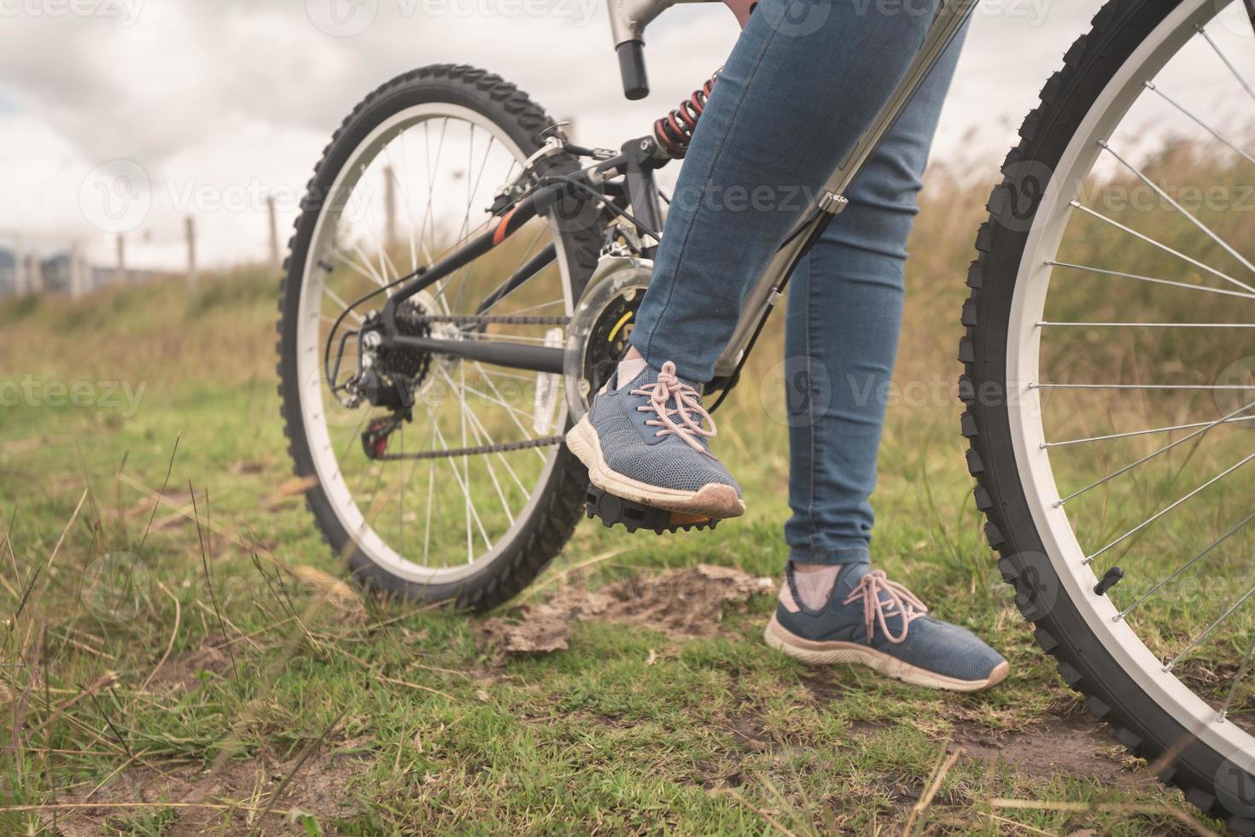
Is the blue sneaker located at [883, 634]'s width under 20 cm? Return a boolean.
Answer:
true
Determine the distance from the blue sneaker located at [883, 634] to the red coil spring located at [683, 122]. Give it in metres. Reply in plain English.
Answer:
A straight line from the blue sneaker located at [883, 634] to the red coil spring located at [683, 122] would be 0.588 m long.
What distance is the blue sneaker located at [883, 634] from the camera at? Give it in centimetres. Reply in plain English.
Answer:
The range from the camera to the blue sneaker located at [883, 634] is 136.9 cm.
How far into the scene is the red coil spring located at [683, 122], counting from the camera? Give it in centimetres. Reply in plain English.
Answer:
Measured from the camera, the red coil spring located at [683, 122] is 133.6 cm away.
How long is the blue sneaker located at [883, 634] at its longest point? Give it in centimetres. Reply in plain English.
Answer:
A ruler laid along the blue sneaker located at [883, 634] would read about 26.0 cm.
